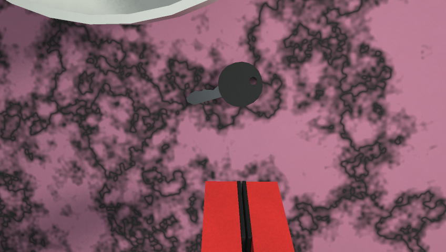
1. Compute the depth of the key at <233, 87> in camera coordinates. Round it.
Looks like 16 cm.
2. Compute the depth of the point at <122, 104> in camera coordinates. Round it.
Looks like 17 cm.
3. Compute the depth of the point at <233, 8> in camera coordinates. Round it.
Looks like 16 cm.
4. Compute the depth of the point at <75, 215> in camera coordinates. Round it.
Looks like 18 cm.
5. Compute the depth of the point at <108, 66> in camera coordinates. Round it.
Looks like 17 cm.
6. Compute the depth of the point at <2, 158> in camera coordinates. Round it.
Looks like 18 cm.
